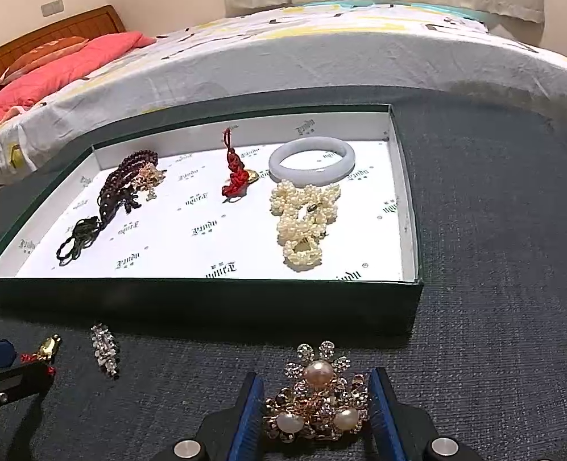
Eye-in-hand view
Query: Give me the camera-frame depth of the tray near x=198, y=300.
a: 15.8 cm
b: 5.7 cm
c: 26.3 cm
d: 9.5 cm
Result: a
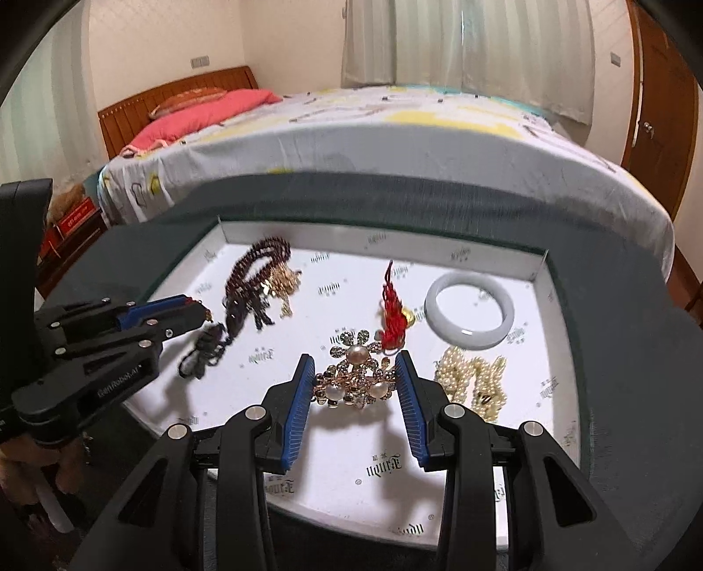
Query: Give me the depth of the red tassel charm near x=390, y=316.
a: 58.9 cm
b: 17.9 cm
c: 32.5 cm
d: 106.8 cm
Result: b
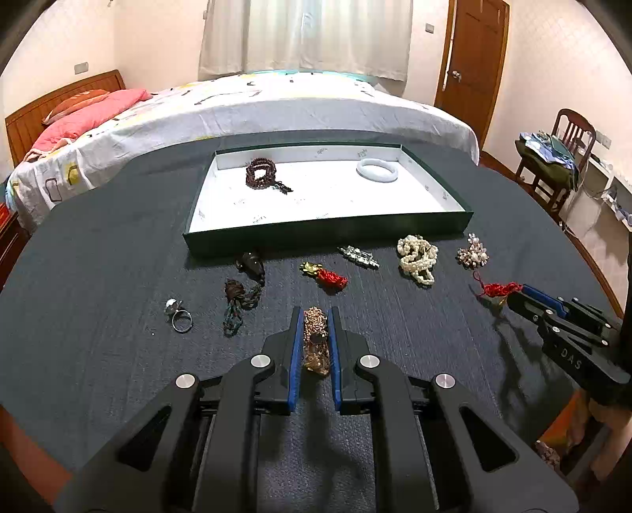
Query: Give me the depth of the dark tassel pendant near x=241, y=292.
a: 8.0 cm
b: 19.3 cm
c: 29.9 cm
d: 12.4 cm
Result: b
